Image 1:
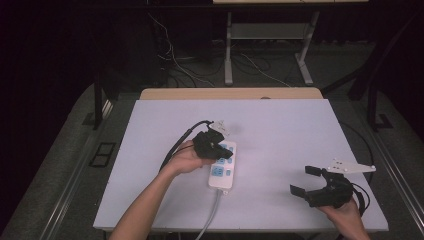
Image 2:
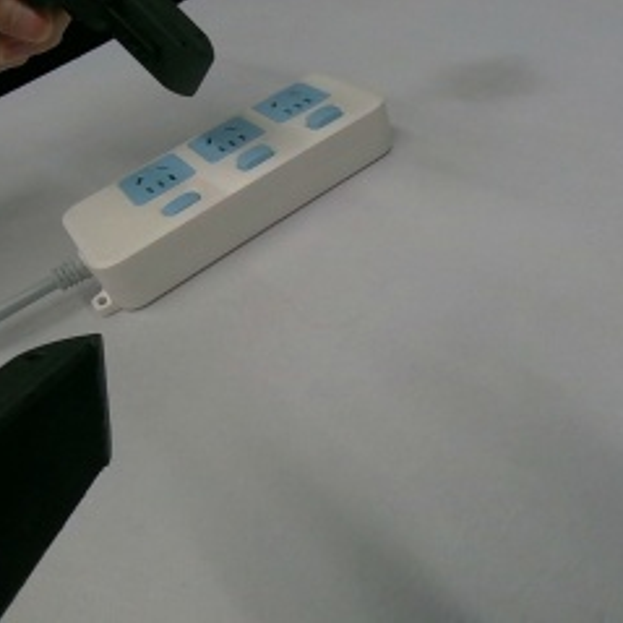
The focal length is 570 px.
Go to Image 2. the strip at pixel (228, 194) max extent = 16.1 centimetres
